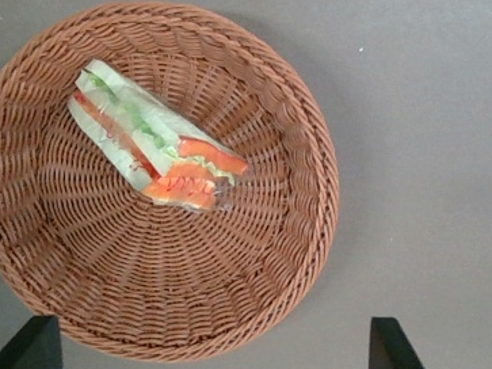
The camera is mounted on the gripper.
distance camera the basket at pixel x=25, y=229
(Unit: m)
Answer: 0.449 metres
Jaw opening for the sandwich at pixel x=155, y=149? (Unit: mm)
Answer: 58 millimetres
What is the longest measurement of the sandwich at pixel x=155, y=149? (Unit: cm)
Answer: 13.9 centimetres
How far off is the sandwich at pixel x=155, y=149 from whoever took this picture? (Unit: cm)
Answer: 33.7 centimetres
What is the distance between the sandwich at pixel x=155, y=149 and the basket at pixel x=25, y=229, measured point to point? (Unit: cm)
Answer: 18.7 centimetres
